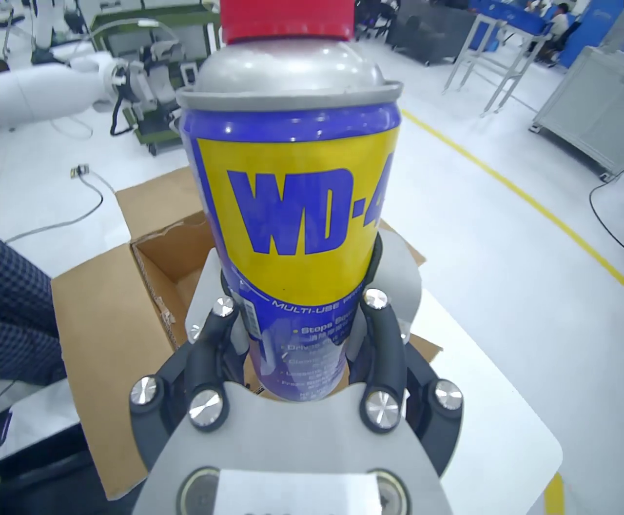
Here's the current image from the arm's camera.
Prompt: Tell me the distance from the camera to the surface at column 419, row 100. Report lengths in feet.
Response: 7.9 ft

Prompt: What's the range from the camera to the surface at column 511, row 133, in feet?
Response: 7.0 ft

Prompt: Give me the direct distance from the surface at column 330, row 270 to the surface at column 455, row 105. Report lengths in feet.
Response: 10.6 ft

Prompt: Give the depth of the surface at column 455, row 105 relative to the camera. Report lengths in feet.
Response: 7.8 ft

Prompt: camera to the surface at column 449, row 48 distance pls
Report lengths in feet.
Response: 9.5 ft

